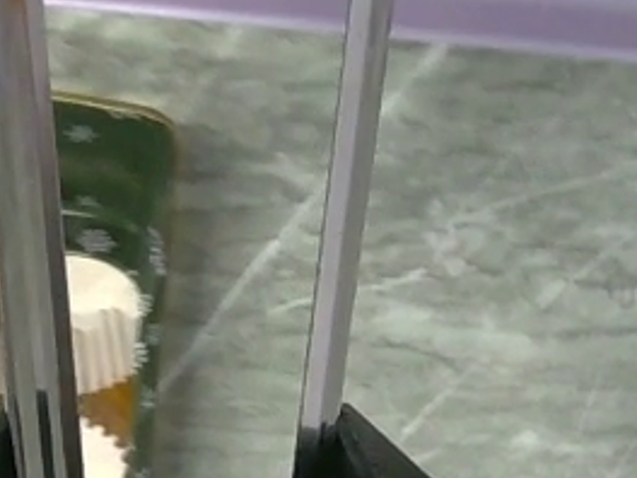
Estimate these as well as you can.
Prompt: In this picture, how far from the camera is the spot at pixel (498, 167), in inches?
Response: The camera is 9.5 in from the spot at pixel (498, 167).

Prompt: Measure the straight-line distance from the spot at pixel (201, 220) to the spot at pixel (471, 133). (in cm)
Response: Approximately 7.3 cm.

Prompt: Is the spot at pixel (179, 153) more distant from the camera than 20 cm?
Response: Yes

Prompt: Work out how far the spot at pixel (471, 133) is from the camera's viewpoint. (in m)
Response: About 0.236 m.

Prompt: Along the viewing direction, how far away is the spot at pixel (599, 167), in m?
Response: Roughly 0.242 m.

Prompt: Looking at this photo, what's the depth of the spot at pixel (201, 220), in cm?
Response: The camera is 25.4 cm from the spot at pixel (201, 220).

